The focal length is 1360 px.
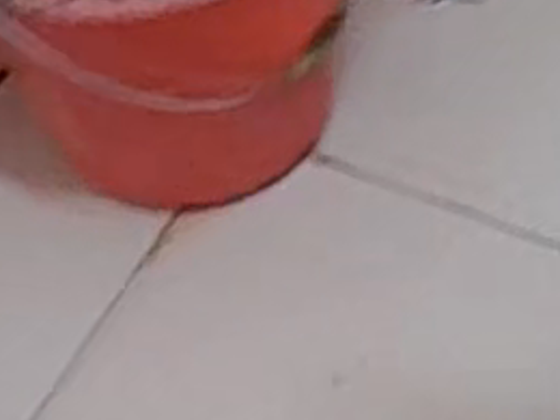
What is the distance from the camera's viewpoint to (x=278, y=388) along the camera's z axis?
82.7 centimetres

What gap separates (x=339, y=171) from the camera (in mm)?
907

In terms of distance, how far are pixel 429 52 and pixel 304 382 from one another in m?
0.33

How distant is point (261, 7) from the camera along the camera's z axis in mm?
768

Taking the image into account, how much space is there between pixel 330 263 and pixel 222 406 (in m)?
0.12

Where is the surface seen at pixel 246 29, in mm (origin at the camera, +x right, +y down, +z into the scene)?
(-19, -102, 765)

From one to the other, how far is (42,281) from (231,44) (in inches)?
11.14

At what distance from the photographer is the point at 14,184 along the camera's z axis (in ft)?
3.15

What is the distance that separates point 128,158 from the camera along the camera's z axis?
0.89 metres

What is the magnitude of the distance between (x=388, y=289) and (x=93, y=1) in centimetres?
27.9

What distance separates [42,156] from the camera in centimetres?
96.8

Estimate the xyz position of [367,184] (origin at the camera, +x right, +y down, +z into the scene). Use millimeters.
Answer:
(57, -17, 891)

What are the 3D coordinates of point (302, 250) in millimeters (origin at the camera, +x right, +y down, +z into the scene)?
(15, 26, 878)

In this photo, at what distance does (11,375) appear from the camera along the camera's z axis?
3.129 feet

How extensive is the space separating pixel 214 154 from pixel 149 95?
143 millimetres

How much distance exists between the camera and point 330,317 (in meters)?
0.85

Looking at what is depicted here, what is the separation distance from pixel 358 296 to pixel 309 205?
7.7 cm

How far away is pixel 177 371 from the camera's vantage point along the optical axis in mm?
837
